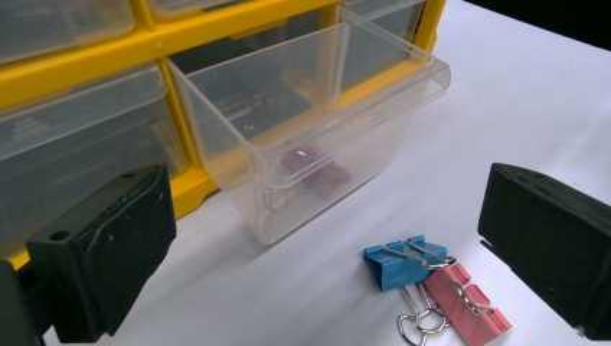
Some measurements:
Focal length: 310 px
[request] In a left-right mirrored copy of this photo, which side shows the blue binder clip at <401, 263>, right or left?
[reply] Left.
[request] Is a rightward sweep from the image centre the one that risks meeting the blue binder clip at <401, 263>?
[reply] Yes.
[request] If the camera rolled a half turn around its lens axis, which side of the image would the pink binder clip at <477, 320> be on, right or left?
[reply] Left.
